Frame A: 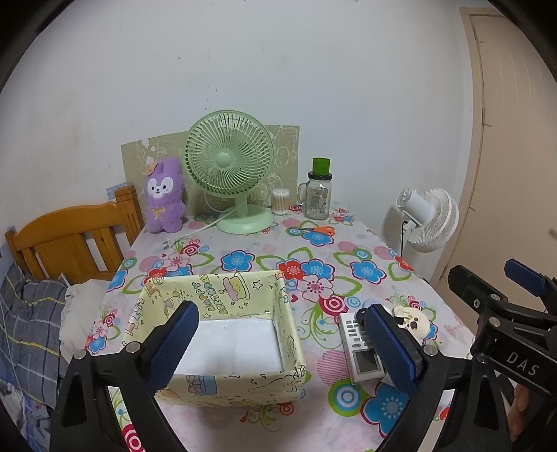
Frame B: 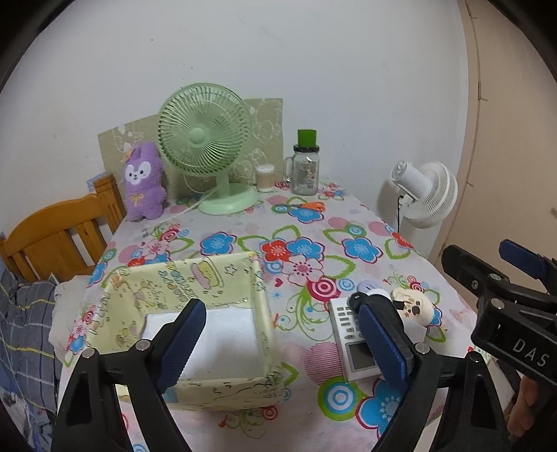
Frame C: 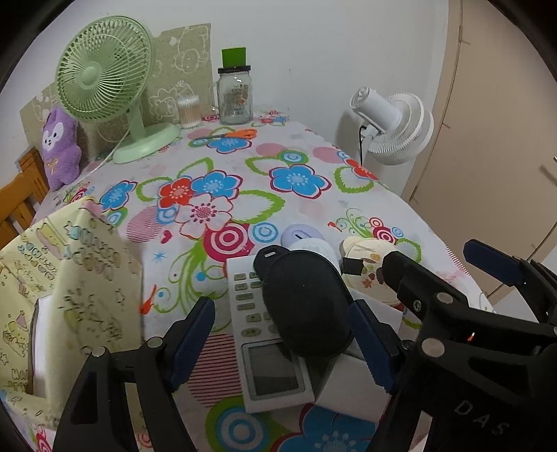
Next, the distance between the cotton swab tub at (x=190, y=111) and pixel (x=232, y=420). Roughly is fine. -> approx. 55 cm
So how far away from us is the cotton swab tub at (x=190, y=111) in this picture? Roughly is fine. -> approx. 40 cm
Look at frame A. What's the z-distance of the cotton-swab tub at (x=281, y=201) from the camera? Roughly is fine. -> approx. 67 cm
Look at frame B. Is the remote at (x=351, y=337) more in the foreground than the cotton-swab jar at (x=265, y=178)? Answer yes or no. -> yes
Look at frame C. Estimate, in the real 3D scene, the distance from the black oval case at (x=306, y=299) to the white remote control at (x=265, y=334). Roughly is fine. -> approx. 4 cm
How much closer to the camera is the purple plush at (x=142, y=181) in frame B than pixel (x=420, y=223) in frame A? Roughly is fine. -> 26 cm
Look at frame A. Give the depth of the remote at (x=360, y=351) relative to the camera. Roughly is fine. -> approx. 26 cm
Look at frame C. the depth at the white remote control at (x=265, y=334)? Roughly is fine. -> approx. 13 cm
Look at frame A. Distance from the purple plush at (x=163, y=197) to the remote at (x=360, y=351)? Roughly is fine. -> approx. 60 cm
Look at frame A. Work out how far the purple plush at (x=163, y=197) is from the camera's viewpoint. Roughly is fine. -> approx. 54 cm
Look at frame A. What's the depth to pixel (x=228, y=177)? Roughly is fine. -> approx. 46 cm
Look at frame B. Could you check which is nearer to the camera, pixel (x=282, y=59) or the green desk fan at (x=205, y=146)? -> the green desk fan at (x=205, y=146)
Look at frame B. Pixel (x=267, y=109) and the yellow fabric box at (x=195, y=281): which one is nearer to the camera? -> the yellow fabric box at (x=195, y=281)
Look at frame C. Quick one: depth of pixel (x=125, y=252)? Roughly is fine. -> approx. 15 cm
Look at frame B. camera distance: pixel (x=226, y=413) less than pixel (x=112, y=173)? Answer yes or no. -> yes
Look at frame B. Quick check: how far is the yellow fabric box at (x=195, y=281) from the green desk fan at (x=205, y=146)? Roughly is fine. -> approx. 28 cm
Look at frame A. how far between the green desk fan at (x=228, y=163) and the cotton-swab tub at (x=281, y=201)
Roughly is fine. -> approx. 26 cm
